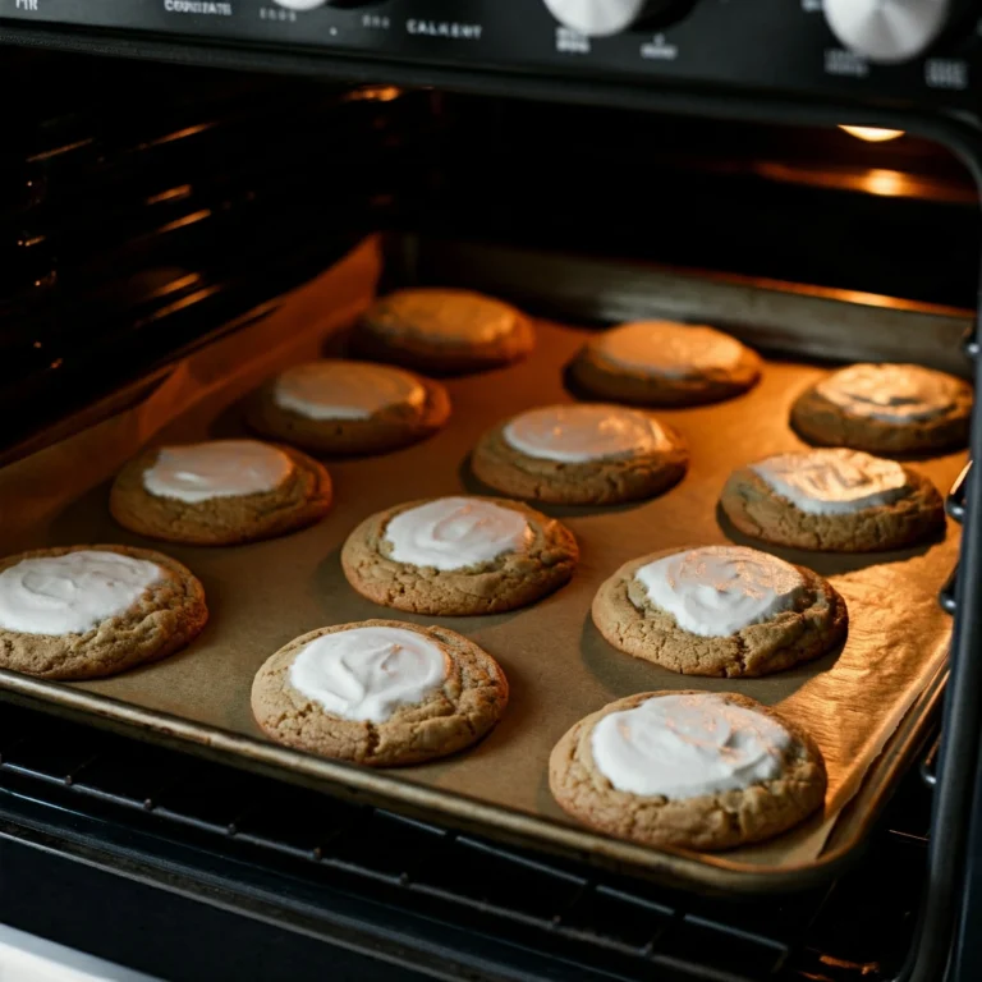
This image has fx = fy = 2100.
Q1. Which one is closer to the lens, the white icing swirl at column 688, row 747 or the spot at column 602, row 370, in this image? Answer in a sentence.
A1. The white icing swirl at column 688, row 747 sits closer.

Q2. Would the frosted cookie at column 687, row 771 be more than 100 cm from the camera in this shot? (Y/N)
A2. N

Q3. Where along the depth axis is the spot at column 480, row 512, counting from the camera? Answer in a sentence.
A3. It's 85.5 cm away.

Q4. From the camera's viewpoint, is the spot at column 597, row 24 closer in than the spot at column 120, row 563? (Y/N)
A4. Y

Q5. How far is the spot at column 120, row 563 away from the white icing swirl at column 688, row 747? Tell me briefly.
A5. Close to 24.9 cm.

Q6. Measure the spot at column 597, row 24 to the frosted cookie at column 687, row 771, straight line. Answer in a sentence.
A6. My estimate is 24.3 cm.

